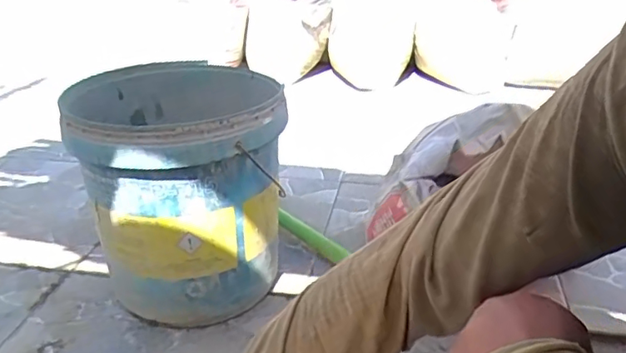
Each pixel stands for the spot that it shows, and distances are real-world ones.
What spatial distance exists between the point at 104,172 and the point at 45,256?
425mm

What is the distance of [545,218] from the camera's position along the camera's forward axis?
0.335 m

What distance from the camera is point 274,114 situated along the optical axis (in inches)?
30.22

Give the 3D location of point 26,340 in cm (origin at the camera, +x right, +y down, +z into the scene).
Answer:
(-41.7, 23.9, 82.8)

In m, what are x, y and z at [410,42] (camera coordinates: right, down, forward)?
(0.312, -0.429, 1.818)

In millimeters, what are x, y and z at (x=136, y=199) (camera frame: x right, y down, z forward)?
(-227, 29, 733)

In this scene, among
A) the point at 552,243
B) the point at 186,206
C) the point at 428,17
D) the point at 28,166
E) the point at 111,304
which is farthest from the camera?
the point at 428,17

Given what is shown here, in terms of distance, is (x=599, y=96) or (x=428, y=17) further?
(x=428, y=17)

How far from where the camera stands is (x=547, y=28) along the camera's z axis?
1.958 metres

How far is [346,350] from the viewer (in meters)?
0.445

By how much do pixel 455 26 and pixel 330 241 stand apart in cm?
104.1

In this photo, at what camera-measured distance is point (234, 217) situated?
787mm

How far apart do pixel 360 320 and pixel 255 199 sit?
0.384 meters

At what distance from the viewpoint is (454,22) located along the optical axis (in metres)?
1.789

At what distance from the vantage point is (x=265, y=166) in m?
0.796

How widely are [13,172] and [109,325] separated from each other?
2.073ft

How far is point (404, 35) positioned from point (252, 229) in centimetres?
118.8

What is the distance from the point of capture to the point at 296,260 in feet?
3.296

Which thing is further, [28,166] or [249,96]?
[28,166]

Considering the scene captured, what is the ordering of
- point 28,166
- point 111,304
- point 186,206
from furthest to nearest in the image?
1. point 28,166
2. point 111,304
3. point 186,206

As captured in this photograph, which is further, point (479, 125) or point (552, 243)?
point (479, 125)

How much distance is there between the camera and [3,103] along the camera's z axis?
5.505ft

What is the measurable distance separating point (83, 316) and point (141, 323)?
0.312 feet
